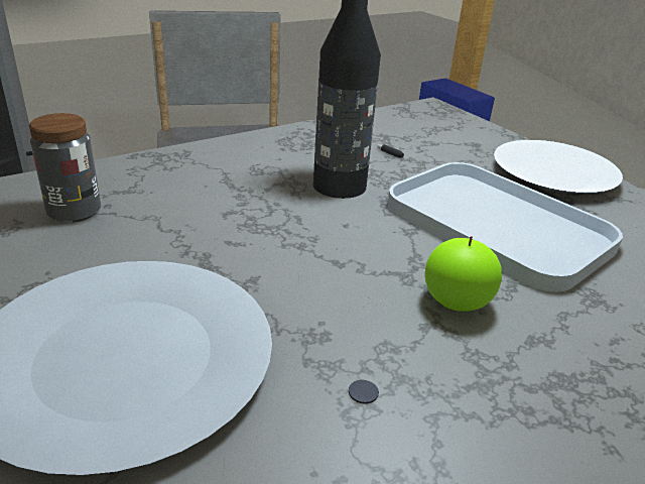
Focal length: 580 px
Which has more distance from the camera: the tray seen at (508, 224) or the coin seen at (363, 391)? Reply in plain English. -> The tray sits farther back.
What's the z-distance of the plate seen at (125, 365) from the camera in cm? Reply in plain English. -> Looks like 50.5 centimeters.
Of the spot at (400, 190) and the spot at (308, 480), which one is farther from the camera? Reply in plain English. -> I'd go with the spot at (400, 190).
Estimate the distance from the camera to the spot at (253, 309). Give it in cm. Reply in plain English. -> Roughly 56.2 centimeters from the viewpoint.
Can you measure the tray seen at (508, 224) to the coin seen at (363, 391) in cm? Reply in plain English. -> roughly 36.3 centimeters
